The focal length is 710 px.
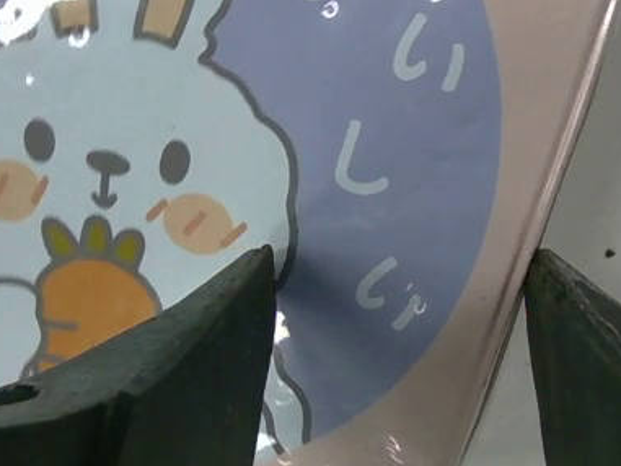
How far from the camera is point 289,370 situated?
6.21 inches

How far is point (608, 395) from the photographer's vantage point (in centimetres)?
8.4

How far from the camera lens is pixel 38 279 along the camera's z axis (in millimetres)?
170

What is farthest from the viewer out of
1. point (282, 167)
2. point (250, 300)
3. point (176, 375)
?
point (282, 167)

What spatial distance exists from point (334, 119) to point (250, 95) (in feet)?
0.061

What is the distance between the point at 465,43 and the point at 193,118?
5.9 centimetres

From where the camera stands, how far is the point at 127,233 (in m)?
0.161

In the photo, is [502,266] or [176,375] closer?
[176,375]

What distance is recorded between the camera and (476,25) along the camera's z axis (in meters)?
0.129

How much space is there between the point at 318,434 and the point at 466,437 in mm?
32

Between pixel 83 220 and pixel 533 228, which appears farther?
pixel 83 220

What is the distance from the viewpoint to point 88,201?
6.39 inches

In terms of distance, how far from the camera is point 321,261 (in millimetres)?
148

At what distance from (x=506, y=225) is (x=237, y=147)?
0.189ft

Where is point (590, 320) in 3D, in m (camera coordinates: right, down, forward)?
(0.040, 0.013, 0.098)

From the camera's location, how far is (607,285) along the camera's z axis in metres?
0.191

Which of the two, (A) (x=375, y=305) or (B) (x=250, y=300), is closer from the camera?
(B) (x=250, y=300)

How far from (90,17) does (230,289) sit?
7.1cm

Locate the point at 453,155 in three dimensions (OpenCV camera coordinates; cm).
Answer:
(2.8, -1.5, 13.6)

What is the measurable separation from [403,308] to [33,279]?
0.085 metres

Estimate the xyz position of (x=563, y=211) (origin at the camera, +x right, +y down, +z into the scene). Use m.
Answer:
(0.071, -0.006, 0.190)

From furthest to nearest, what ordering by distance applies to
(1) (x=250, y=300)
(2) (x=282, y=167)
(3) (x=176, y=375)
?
(2) (x=282, y=167) → (1) (x=250, y=300) → (3) (x=176, y=375)

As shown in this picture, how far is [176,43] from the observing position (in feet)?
0.484
